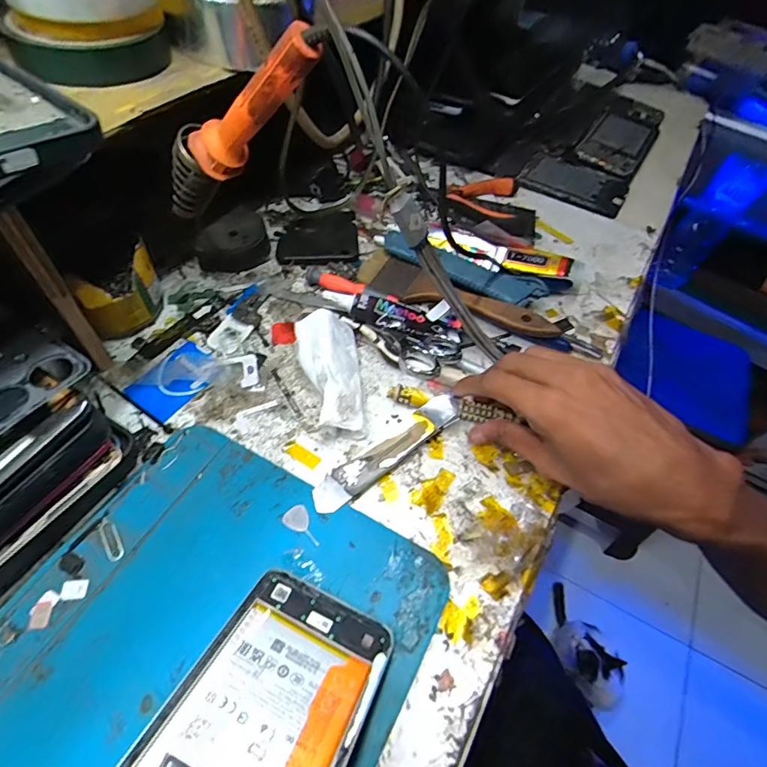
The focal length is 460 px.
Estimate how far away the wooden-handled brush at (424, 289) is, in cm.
38.0
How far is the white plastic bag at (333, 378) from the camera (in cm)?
32.6
